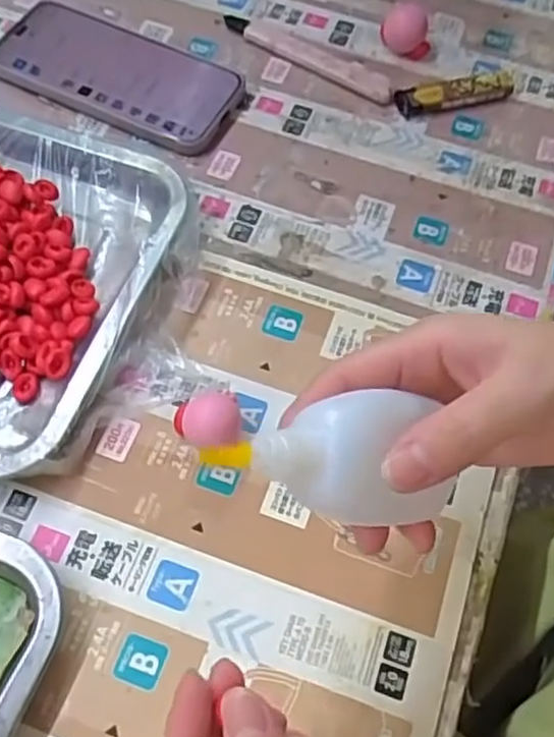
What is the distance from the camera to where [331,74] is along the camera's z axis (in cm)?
50.0

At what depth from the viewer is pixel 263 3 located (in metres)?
0.546

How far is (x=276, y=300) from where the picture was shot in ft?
1.330

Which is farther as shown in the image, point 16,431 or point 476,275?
point 476,275

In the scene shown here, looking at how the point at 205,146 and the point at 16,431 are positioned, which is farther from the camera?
the point at 205,146

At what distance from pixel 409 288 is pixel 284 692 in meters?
0.232

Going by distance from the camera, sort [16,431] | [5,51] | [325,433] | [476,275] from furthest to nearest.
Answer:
[5,51] → [476,275] → [16,431] → [325,433]

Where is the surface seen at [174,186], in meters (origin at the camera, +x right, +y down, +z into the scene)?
(-0.059, -0.104, 0.414)

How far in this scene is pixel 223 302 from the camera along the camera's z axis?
0.403m

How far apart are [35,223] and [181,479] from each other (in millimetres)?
173

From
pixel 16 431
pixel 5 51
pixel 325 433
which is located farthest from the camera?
pixel 5 51

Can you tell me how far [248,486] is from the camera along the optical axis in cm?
34.9

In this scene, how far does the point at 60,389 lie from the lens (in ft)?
1.204

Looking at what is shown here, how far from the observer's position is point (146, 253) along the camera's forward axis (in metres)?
0.367

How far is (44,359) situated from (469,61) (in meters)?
0.374

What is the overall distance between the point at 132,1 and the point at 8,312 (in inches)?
11.37

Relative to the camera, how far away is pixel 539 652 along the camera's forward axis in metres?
0.384

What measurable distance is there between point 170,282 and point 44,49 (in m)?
0.213

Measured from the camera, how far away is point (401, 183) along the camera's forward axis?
46.0 centimetres

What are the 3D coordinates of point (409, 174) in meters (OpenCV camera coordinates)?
(0.084, -0.122, 0.464)

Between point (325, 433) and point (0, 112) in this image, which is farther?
point (0, 112)

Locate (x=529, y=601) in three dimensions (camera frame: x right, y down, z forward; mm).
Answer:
(145, 135, 410)
